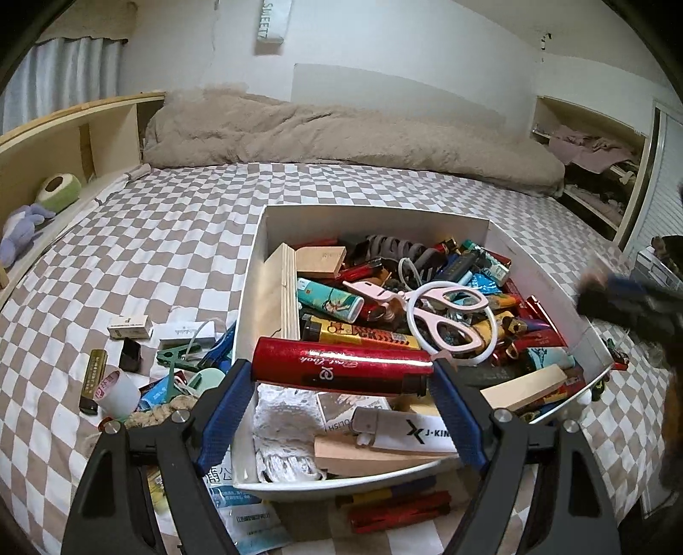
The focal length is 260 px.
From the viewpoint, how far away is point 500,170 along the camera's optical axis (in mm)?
869

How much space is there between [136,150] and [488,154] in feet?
4.52

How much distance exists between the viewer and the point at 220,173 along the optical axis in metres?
0.69

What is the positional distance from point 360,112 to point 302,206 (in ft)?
2.92

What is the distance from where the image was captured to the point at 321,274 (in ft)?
0.81

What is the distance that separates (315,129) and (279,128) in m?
0.13

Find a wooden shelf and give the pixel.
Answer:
(73, 124)

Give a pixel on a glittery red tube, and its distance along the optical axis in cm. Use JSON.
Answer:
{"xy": [342, 366], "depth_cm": 10.8}

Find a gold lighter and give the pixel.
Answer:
[92, 376]

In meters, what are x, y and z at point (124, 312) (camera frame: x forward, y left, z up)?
(0.257, 0.280, -0.026)

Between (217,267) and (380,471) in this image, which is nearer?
(380,471)

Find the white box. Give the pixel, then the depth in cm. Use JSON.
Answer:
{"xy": [376, 214], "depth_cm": 29.5}

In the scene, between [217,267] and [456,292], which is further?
[217,267]

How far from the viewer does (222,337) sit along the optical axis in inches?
10.28

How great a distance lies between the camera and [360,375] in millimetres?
106

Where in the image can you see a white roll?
(118,389)

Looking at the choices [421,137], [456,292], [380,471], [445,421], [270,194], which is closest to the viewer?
[445,421]

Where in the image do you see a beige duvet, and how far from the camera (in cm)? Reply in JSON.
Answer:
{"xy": [342, 137], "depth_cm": 82.3}

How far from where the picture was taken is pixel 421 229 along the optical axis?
1.031 ft

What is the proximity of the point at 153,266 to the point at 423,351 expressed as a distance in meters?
0.40

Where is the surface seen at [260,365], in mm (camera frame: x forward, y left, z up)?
(109, 35, -32)

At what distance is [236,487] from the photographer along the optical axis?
77 mm

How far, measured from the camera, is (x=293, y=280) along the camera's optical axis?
0.23 metres
